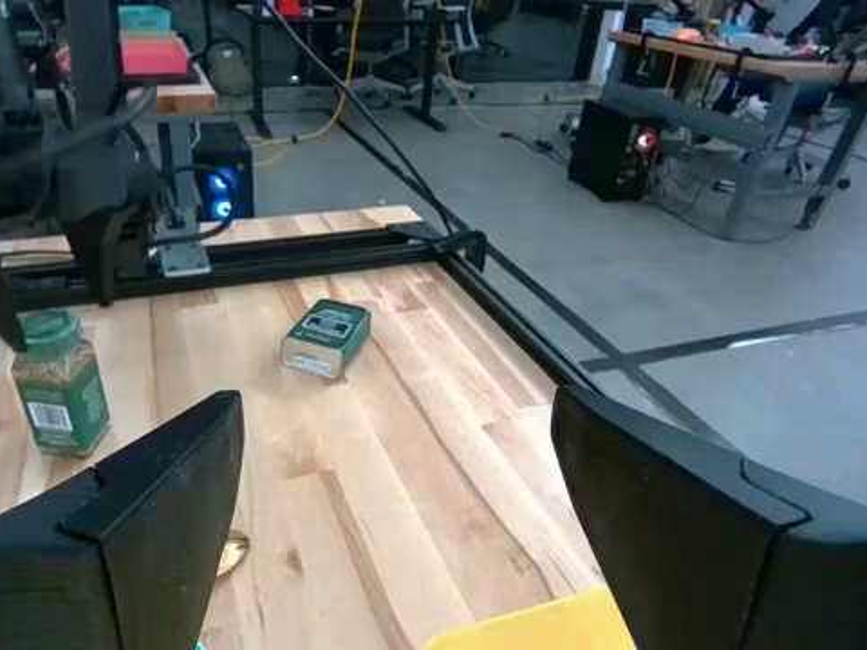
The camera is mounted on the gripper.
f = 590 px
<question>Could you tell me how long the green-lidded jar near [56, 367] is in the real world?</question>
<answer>The longest visible dimension of the green-lidded jar near [56, 367] is 10.7 cm.</answer>
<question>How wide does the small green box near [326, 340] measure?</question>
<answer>The span of the small green box near [326, 340] from edge to edge is 6.2 cm.</answer>
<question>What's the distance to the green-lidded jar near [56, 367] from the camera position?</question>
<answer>The green-lidded jar near [56, 367] has a depth from the camera of 39.6 cm.</answer>
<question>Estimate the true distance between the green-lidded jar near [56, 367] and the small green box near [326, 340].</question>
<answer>The distance of the green-lidded jar near [56, 367] from the small green box near [326, 340] is about 22.3 cm.</answer>
